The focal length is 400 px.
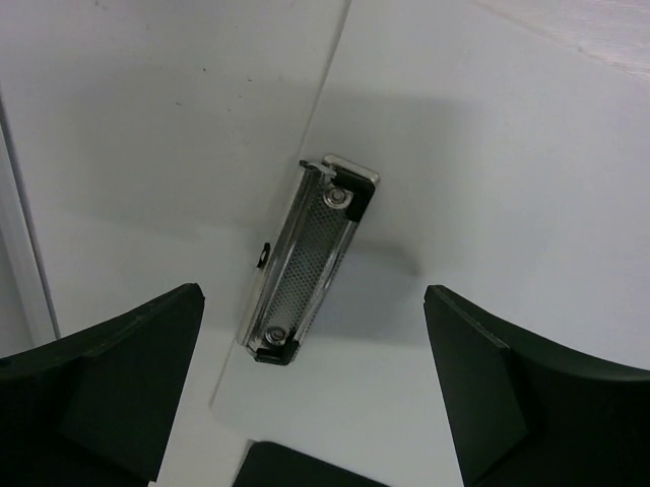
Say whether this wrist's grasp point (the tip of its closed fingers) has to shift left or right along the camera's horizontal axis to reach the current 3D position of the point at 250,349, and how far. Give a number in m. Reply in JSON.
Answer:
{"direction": "left", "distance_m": 0.029}

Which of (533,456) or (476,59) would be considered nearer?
(533,456)

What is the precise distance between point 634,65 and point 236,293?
16.3cm

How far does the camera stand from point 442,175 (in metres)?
0.140

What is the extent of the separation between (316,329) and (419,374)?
51 millimetres

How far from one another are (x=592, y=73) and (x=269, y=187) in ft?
0.368

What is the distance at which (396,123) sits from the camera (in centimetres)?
13.5

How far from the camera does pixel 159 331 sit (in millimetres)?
113

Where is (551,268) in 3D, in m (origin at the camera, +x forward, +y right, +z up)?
(0.148, 0.084, -0.007)

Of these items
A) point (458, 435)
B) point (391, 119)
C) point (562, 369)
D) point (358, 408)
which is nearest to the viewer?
point (562, 369)

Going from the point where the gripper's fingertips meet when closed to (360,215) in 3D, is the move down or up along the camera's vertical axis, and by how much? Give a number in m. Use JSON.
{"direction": "up", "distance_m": 0.029}

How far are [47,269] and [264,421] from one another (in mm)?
131

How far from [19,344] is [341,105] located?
0.216 m

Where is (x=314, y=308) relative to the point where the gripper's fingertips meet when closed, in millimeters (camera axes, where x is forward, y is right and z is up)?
(20, 0, -9)

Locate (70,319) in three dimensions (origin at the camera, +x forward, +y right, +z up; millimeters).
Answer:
(200, -131, -36)

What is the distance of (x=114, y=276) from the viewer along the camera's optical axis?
183 millimetres

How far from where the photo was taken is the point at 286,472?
0.726 ft

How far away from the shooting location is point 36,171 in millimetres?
167

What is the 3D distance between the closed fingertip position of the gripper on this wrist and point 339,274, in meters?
0.018

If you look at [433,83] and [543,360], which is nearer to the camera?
[543,360]

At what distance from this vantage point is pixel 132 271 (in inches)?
7.08

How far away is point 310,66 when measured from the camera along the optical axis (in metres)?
0.132

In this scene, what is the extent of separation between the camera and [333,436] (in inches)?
8.03

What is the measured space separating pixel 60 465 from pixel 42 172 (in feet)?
0.450

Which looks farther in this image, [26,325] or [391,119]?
[26,325]

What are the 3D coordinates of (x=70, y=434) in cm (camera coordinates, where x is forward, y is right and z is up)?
(7.5, -4.9, -3.5)

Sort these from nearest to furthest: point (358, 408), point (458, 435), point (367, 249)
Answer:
point (458, 435) → point (367, 249) → point (358, 408)
